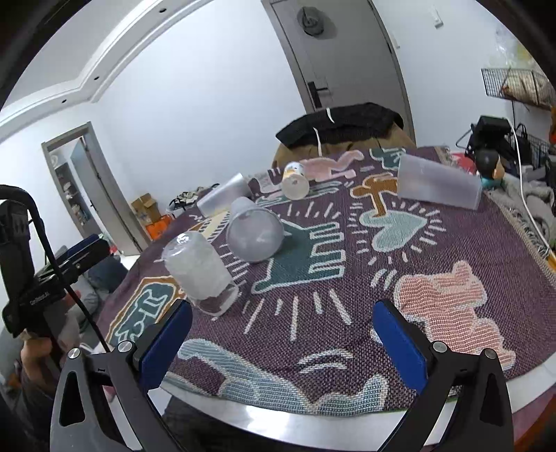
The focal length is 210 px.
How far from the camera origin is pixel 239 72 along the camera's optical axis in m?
1.391

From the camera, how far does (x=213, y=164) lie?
197.6 cm

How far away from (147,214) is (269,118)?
187.5 cm

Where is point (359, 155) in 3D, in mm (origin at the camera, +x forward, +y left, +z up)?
(532, -215, 230)

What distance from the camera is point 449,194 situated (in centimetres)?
27.1

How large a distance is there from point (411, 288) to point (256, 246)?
0.222m

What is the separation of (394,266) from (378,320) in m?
0.159

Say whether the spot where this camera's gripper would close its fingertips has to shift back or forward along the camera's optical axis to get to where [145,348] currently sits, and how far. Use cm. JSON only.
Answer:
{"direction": "back", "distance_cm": 6.6}

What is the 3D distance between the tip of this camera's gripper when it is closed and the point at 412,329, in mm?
78

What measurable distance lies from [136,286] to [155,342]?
0.432 meters

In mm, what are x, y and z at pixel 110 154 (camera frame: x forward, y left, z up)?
(2043, 2317, 1153)

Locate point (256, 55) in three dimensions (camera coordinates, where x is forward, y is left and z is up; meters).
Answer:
(1.280, 0.206, 1.522)

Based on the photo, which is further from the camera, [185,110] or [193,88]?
[185,110]

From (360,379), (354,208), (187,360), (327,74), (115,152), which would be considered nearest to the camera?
(360,379)

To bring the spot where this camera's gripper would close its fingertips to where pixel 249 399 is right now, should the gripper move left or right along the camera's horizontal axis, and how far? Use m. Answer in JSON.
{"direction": "left", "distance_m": 0.031}

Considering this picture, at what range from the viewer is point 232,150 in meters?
1.855

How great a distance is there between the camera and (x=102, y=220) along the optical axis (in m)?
2.479

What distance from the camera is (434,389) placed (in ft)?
0.133

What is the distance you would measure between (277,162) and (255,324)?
0.700 m

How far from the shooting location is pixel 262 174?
634mm

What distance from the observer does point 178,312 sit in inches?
3.61

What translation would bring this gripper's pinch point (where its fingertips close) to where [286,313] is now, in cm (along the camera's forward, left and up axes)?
(10.9, -0.5, -4.9)

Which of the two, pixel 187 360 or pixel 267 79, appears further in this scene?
pixel 267 79

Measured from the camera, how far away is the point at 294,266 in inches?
11.77

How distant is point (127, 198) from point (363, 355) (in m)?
3.249

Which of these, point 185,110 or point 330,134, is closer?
point 330,134

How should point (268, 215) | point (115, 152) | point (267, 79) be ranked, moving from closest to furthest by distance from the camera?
point (268, 215) < point (267, 79) < point (115, 152)
